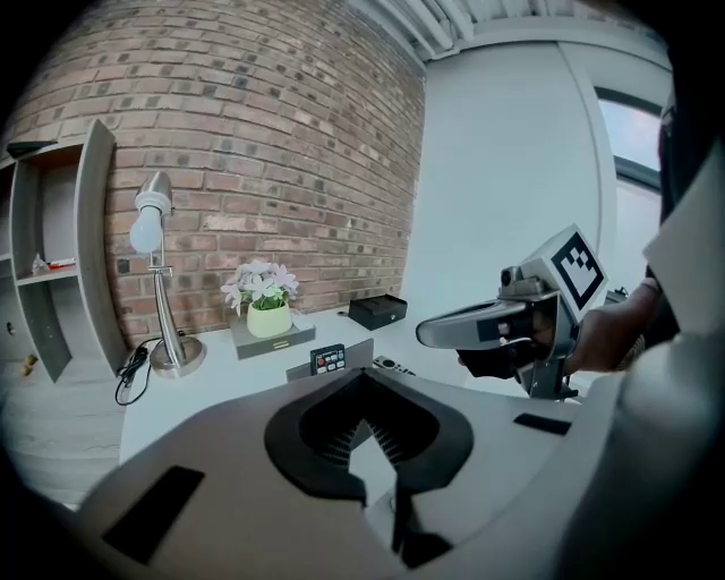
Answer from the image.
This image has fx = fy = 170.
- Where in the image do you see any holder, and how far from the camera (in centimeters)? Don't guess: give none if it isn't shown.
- (359, 355), 27.1 centimeters
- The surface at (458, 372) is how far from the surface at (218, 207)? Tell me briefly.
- Looks like 88.4 centimeters.
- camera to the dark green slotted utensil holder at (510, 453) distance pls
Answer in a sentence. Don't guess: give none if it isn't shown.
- none
